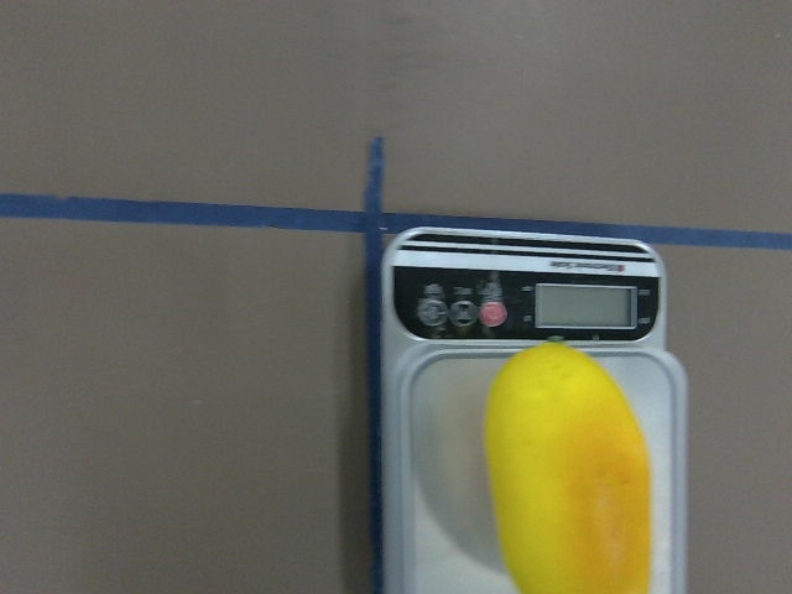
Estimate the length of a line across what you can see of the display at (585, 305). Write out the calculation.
Actual span ≈ 2.2 cm
Endpoints: (585, 285), (585, 328)
Span in the image = 328 − 285 = 43 px
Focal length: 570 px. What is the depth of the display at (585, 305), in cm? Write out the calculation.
Depth = focal length × actual span / span in the image = 570 × 2.2 / 43 = 29.2 cm
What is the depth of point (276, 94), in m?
0.264
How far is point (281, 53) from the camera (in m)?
0.264
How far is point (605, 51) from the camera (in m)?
0.306
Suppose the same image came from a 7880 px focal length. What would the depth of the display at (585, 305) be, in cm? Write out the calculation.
Depth = focal length × actual span / span in the image = 7880 × 2.2 / 43 = 403.2 cm
